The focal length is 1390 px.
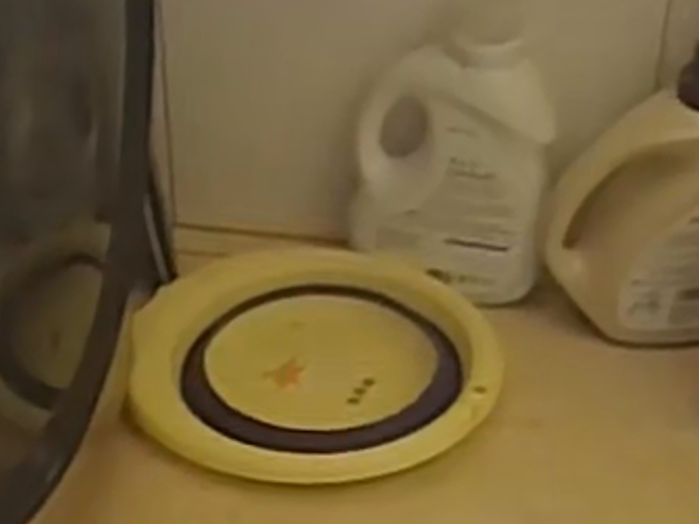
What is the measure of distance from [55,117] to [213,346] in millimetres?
356

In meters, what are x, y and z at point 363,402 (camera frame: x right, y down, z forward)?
(0.011, 0.120, 1.184)

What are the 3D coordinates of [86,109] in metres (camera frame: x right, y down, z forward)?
(-0.178, -0.104, 0.933)

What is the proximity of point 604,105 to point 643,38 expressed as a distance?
0.211 ft

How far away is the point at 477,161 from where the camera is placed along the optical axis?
1.23m

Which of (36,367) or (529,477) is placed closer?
(36,367)

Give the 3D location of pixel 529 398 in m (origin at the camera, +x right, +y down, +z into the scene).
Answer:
(0.152, 0.115, 1.187)

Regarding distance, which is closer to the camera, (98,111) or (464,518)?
(98,111)

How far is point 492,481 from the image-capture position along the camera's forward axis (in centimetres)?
111.0

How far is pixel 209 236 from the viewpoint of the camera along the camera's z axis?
1380mm

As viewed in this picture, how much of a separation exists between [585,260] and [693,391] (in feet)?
0.48

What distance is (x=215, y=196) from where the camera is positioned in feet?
4.50

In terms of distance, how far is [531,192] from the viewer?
1.23m

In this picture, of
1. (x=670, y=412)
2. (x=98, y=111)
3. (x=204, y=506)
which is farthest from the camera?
(x=670, y=412)

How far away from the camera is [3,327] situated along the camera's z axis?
950 millimetres

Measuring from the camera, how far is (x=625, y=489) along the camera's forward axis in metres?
1.11

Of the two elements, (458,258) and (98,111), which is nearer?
(98,111)

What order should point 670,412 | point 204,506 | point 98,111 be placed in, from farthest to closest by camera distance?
point 670,412 → point 204,506 → point 98,111

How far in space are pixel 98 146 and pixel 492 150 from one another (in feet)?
1.32

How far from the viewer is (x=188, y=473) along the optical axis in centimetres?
109.4

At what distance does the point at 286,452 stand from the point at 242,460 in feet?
0.13

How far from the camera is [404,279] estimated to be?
48.16 inches

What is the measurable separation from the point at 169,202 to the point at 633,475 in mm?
541
